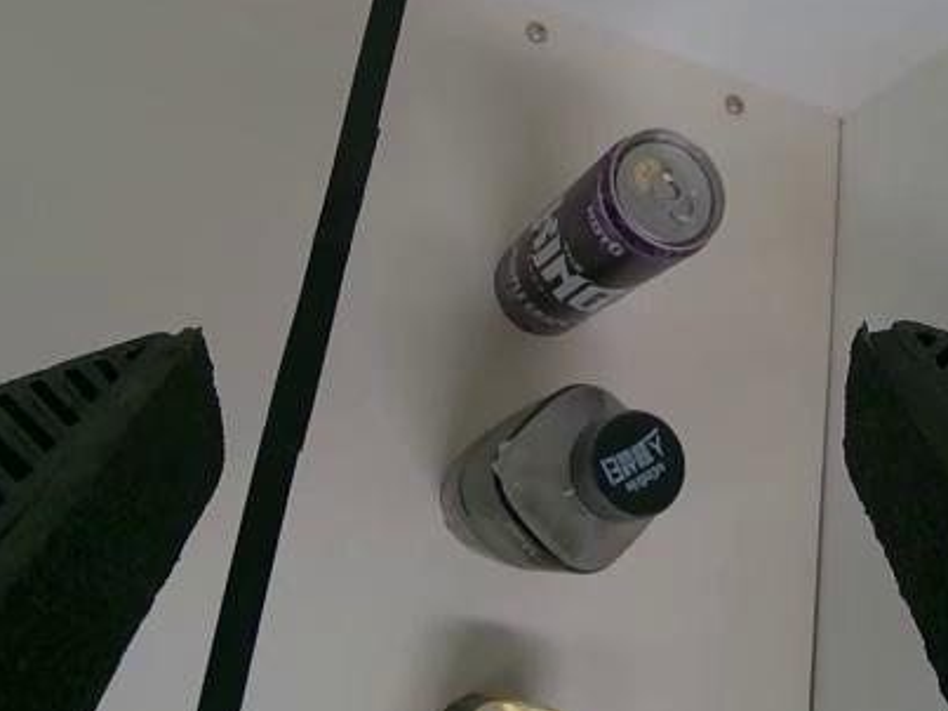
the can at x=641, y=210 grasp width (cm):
5.4
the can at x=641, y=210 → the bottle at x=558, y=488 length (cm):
11.7
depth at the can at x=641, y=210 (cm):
38.1
